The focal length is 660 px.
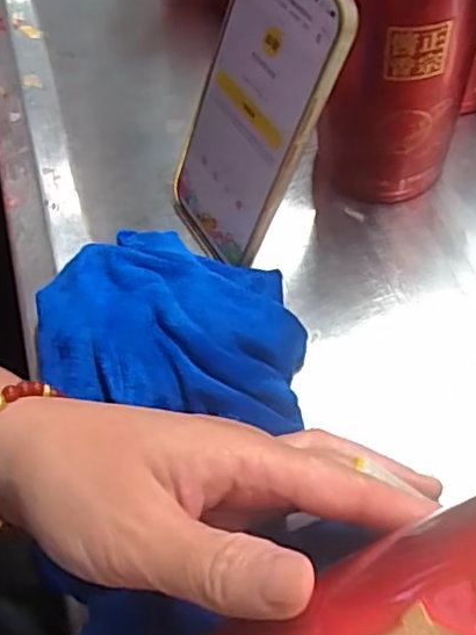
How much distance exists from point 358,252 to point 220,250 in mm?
77

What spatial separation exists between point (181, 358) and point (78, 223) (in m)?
0.134

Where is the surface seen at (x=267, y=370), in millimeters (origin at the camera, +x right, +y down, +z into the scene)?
(14, 24, 311)

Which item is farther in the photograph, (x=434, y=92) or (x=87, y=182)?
(x=87, y=182)

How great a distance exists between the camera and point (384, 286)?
355 mm

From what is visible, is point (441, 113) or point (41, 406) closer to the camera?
point (41, 406)

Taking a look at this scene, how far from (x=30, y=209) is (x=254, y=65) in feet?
0.557

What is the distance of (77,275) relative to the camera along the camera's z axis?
1.134 ft

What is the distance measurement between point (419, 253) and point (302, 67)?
0.133m

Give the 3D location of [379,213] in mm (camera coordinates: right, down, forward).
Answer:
(83, -61, 379)

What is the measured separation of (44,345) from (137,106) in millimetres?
185

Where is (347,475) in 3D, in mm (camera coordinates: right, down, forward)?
(38, 53, 228)

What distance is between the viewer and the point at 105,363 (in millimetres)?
315

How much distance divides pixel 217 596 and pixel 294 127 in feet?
0.633

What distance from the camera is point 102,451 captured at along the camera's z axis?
224mm

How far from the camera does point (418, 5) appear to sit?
26.2cm

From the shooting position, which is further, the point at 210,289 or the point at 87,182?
the point at 87,182

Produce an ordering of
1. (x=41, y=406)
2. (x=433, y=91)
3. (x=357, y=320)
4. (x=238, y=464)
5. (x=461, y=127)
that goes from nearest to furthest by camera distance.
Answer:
1. (x=238, y=464)
2. (x=41, y=406)
3. (x=433, y=91)
4. (x=357, y=320)
5. (x=461, y=127)

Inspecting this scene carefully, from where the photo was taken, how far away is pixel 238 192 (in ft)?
1.113

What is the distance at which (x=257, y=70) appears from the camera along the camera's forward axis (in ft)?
1.004

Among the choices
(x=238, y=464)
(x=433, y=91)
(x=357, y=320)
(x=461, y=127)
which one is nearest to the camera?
(x=238, y=464)

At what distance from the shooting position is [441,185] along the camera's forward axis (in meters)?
0.383

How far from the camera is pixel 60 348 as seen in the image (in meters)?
0.329
